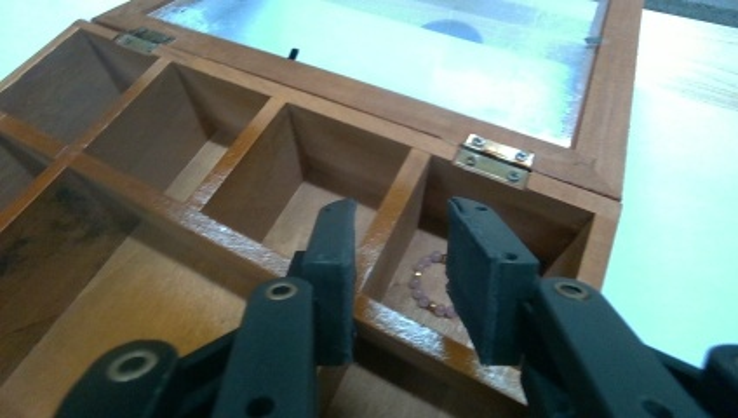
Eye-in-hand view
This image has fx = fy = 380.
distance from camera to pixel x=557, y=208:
12.6 cm
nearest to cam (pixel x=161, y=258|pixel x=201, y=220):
Pixel x=201, y=220
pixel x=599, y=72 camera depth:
16.7 cm
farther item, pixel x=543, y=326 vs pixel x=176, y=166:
Pixel x=176, y=166
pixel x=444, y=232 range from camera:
17.1 cm
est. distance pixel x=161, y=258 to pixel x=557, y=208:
17.1 cm
